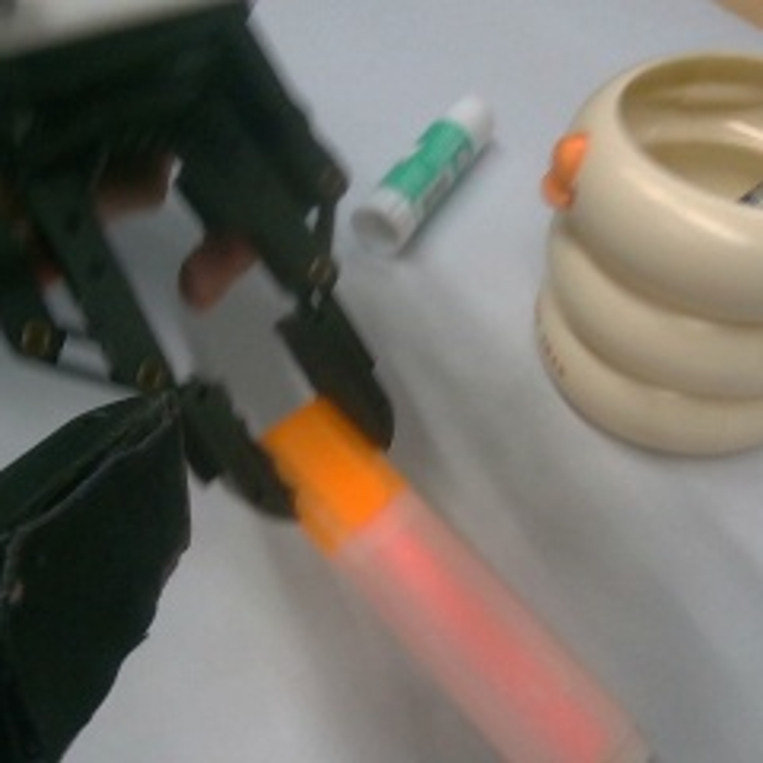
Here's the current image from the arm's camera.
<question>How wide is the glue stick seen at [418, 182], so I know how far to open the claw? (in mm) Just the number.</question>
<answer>22</answer>
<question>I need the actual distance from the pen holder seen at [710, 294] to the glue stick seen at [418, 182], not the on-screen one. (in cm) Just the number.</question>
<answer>15.7</answer>
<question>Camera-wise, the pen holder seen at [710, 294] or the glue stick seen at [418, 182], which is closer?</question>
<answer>pen holder</answer>
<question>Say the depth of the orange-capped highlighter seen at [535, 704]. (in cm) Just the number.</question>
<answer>14.7</answer>
